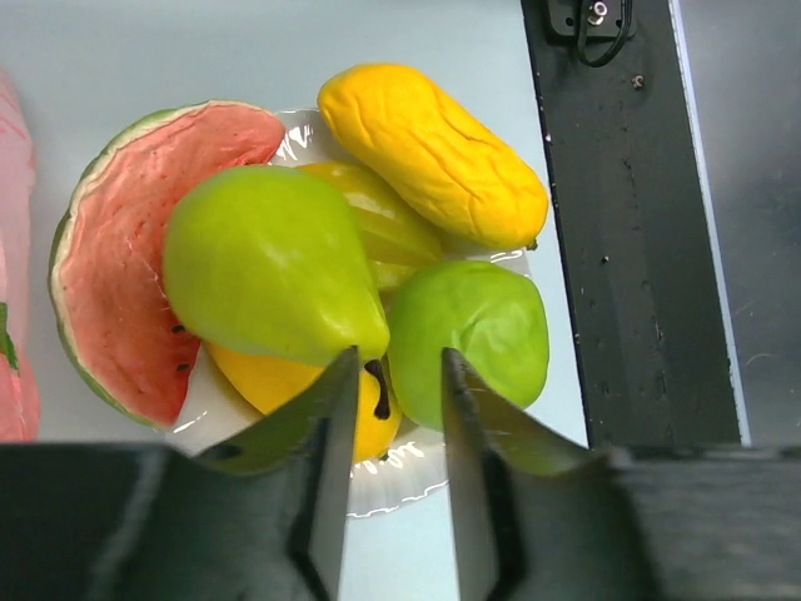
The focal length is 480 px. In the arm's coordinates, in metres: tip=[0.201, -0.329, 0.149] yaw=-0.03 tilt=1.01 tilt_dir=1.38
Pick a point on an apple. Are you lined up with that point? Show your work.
Apple: pixel (469, 332)
Spot straight below the gripper: (349, 353)
Error right in the image: about 0.034 m
Error up in the image: about 0.008 m
Image right, in the arm's axes = (cos(yaw), sin(yaw)) = (cos(-0.03), sin(-0.03)) = (1.000, -0.030)
Image up, in the arm's axes = (-sin(yaw), cos(yaw)) = (0.030, 1.000)
Move = error right * image right + error up * image up = 0.034 * (1.000, -0.030) + 0.008 * (0.030, 1.000) = (0.034, 0.007) m
Target = tip + move = (0.201, -0.329) + (0.034, 0.007) = (0.235, -0.322) m
Distance to move = sqrt(0.034^2 + 0.007^2) = 0.035 m
Lined up (within 0.02 m)? 0.035 >= 0.02, so no
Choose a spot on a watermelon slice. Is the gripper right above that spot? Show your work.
Watermelon slice: pixel (119, 238)
Spot straight below the gripper: (349, 353)
Error right in the image: about -0.094 m
Error up in the image: about 0.042 m
Image right, in the arm's axes = (cos(yaw), sin(yaw)) = (cos(-0.03), sin(-0.03)) = (1.000, -0.030)
Image up, in the arm's axes = (-sin(yaw), cos(yaw)) = (0.030, 1.000)
Move = error right * image right + error up * image up = -0.094 * (1.000, -0.030) + 0.042 * (0.030, 1.000) = (-0.093, 0.045) m
Target = tip + move = (0.201, -0.329) + (-0.093, 0.045) = (0.108, -0.284) m
Distance to move = sqrt((-0.093)^2 + 0.045^2) = 0.103 m
Lined up (within 0.02 m)? 0.103 >= 0.02, so no
